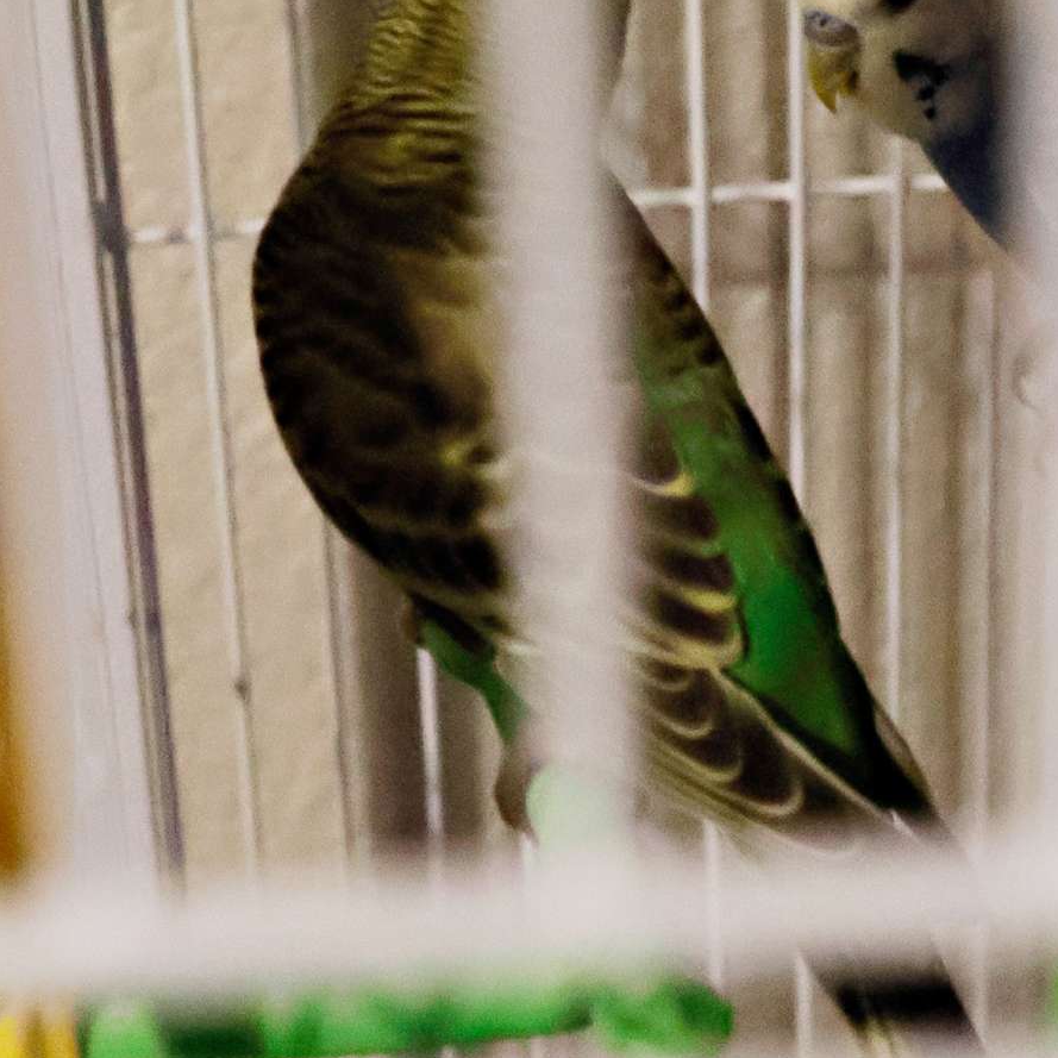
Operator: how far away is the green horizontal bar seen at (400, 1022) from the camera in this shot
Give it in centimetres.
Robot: 33.9 centimetres.
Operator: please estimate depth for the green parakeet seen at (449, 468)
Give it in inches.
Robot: 12.5 inches.
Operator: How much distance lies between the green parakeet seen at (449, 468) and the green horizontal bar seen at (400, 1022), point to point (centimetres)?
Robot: 7.0 centimetres.
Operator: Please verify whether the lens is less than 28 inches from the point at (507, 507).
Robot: Yes.
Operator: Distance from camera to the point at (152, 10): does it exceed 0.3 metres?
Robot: Yes.
